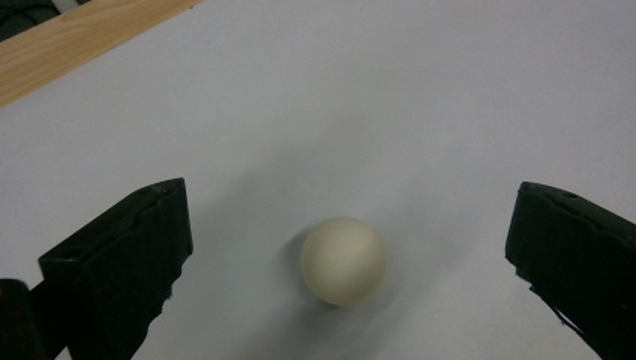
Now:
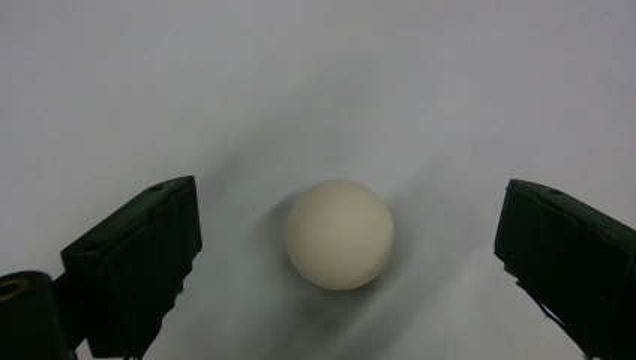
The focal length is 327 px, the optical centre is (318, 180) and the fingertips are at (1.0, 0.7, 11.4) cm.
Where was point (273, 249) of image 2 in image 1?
[289, 276]
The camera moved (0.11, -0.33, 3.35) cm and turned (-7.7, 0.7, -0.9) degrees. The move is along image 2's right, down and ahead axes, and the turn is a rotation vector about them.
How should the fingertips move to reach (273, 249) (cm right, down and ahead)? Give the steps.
In image 1: (289, 276)
Lens distortion: small
Corrected for the turn = (289, 276) rotated by (7.7, -0.7, 0.9) degrees = (285, 229)
Shift in y = 229 − 249 = -20 px
Pixels from centre = 229 − 180 = 49 px
Depth = (focal length × move down − pixels from centre × move ahead) ÷ shift = (327 × (-0.33) − 49 × 3.35) ÷ (-20) = (-107.91 − 164.15) ÷ (-20) = -272.06 ÷ (-20) = 13.6 cm
Right of the camera = (x − centre x) × depth ÷ focal length = (273 − 318) × 13.6 ÷ 327 = -1.9 cm
Down from the camera = (y − centre y) × depth ÷ focal length = (249 − 180) × 13.6 ÷ 327 = 2.9 cm
Offset = (right, down, depth) − fingertips = (-1.9, 2.9, 13.6) − (1.0, 0.7, 11.4) = (-2.9, 2.2, 2.2) cm
Would the fingertips close on that exact spot? no
